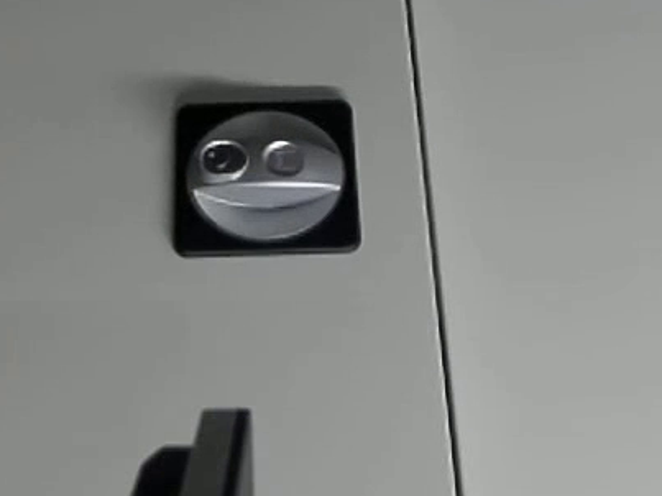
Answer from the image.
[INFO] range to the spot at pixel (498, 477): 49cm
[INFO] camera distance difference the spot at pixel (350, 119) vs the spot at pixel (94, 440): 8cm
[INFO] the spot at pixel (353, 288) depth value: 53cm
[INFO] dist the spot at pixel (620, 478) to the spot at pixel (353, 288): 15cm
[INFO] depth of the spot at pixel (620, 478): 49cm
[INFO] the spot at pixel (610, 138) depth (from camera): 59cm
